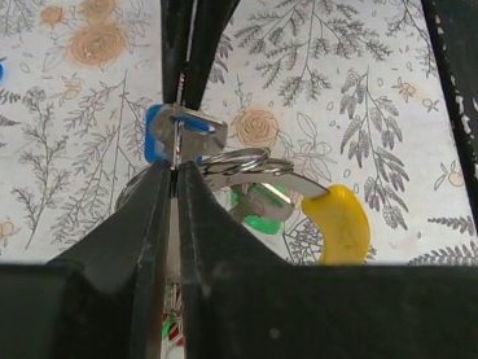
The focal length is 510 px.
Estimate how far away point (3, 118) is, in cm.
35.2
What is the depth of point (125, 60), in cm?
36.6
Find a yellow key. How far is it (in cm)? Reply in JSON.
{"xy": [341, 219], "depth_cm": 17.0}
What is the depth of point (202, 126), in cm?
16.1
